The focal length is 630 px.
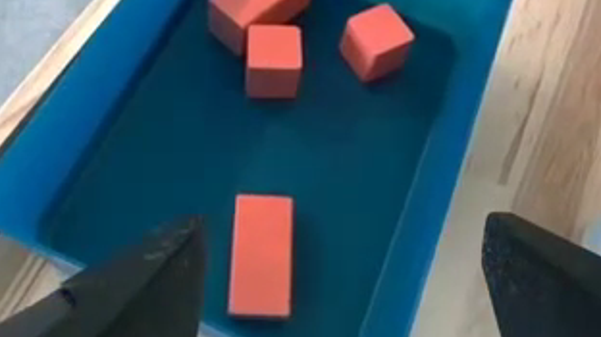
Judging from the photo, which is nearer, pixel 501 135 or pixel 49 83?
pixel 49 83

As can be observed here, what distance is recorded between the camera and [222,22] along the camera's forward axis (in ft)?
1.177

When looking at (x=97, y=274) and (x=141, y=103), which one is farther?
(x=141, y=103)

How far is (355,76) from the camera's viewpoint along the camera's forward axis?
0.379 metres

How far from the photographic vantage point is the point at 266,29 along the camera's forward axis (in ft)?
1.133

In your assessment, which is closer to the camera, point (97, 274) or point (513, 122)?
point (97, 274)

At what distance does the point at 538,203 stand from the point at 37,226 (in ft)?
0.890

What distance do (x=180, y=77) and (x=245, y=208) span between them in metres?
0.097

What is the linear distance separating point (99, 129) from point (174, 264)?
0.267 meters

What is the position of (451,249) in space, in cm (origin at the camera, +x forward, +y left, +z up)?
(34.1, -8.2, -4.3)

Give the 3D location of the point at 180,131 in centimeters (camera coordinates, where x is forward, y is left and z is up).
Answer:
(34.9, 6.7, 2.1)

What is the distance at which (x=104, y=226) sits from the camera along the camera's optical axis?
0.322 meters

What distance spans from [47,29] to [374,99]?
1.173 m

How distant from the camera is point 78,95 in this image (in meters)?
0.299

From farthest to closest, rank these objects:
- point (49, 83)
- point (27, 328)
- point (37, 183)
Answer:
point (49, 83), point (37, 183), point (27, 328)

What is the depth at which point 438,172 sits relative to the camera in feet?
1.061

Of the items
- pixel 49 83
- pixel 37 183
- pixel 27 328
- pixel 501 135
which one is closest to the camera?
pixel 27 328

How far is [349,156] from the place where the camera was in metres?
0.356

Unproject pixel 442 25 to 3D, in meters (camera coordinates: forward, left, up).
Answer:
(0.400, -0.092, 0.093)

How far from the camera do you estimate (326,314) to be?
1.042ft

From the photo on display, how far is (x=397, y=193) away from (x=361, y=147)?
3.4 cm

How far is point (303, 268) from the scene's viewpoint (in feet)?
1.070

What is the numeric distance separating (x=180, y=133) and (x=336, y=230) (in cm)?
10.2
